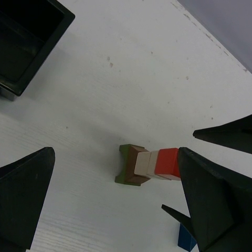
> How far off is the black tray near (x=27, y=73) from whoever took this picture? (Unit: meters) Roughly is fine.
0.20 meters
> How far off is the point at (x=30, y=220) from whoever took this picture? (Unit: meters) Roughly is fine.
0.11 meters
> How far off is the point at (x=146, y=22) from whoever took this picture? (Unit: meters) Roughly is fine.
0.40 meters
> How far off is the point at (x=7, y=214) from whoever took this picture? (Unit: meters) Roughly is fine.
0.09 meters
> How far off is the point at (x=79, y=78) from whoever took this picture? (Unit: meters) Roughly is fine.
0.31 meters
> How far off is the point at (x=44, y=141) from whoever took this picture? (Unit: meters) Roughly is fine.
0.27 meters
